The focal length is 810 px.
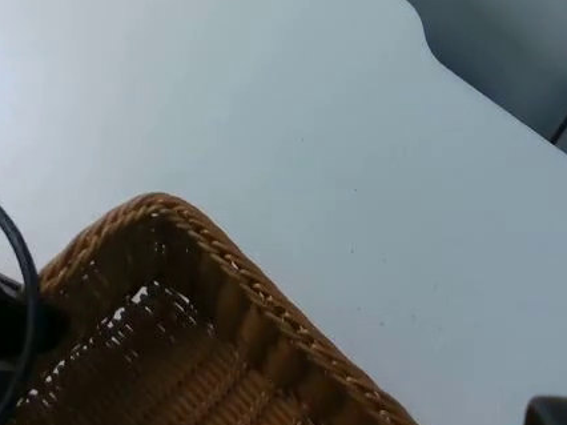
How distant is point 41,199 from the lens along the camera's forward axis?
22.92 inches

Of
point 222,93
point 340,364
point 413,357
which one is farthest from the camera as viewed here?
point 222,93

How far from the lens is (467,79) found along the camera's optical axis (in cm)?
75.8

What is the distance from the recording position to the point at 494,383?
0.547 m

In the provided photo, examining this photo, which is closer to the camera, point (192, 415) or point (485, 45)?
point (192, 415)

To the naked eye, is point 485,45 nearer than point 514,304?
No

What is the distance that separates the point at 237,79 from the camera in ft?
2.084

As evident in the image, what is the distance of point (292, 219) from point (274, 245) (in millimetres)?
25

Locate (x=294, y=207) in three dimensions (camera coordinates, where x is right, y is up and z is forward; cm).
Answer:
(0.8, 0.4, 59.2)

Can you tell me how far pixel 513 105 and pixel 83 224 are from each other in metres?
0.395

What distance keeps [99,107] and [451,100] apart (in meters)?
0.272

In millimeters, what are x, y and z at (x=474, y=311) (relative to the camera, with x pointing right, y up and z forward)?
(133, -69, 567)

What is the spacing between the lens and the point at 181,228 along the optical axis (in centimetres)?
51.6

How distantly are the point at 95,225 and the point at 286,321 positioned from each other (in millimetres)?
133

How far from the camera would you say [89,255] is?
19.53 inches

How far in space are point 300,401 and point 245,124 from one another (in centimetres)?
21.6

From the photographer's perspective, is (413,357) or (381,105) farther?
(381,105)

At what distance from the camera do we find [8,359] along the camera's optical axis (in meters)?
0.426

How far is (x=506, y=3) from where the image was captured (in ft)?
2.147

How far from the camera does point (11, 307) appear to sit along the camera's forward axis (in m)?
0.426

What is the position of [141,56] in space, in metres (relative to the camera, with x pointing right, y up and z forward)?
(-0.111, 0.122, 0.639)

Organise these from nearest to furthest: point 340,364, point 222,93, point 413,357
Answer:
point 340,364
point 413,357
point 222,93

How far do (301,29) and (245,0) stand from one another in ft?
0.174
